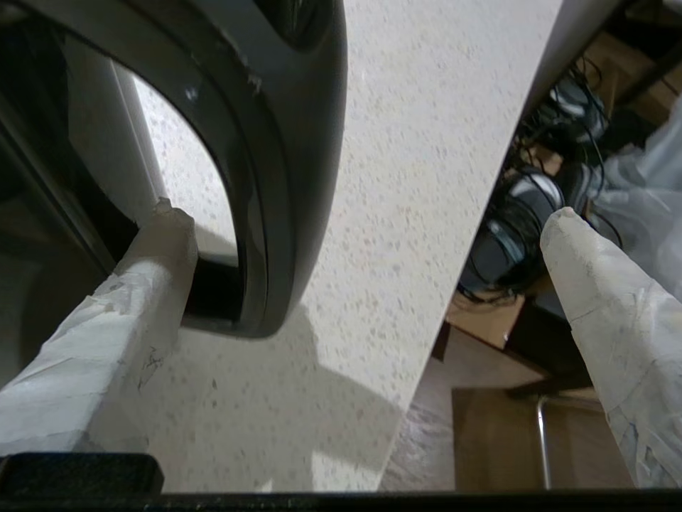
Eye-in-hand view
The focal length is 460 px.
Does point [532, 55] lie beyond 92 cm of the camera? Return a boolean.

false

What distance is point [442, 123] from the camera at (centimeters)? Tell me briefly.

In camera coordinates, point [442, 123] has a depth of 33.4 cm.

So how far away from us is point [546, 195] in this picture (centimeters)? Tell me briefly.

The distance between the lens and point [546, 195] is 91.2 cm.

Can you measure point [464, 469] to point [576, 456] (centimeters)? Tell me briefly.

The straight-line distance between point [464, 469] and point [576, 456] is 27.8 cm.

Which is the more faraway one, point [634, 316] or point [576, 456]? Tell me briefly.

Comparing point [576, 456] and point [634, 316], the more distant object is point [576, 456].

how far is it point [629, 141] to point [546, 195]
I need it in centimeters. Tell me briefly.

In the real scene, point [629, 141] and point [546, 195] are separated by 38.1 cm, point to point.

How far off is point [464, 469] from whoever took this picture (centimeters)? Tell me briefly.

The z-distance from the camera to point [464, 469] is 97.7 cm.

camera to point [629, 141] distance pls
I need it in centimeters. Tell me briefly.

The range from the camera to point [629, 141] is 110.6 cm.

